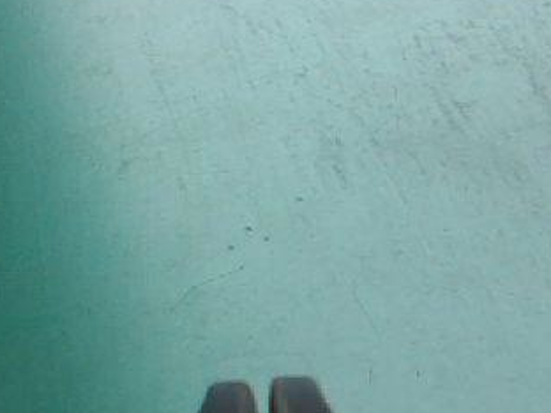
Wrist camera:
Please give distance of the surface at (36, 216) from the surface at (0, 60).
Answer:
about 12.1 cm
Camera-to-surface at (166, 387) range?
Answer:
about 32.3 cm
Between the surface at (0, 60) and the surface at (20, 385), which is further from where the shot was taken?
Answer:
the surface at (0, 60)
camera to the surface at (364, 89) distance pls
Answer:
about 43.4 cm
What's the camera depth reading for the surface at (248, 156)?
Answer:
about 40.5 cm
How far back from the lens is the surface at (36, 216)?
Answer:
about 38.6 cm
